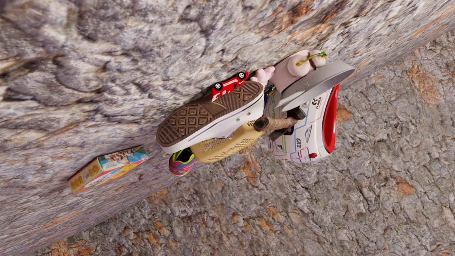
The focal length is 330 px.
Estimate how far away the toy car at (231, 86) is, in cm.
66.8
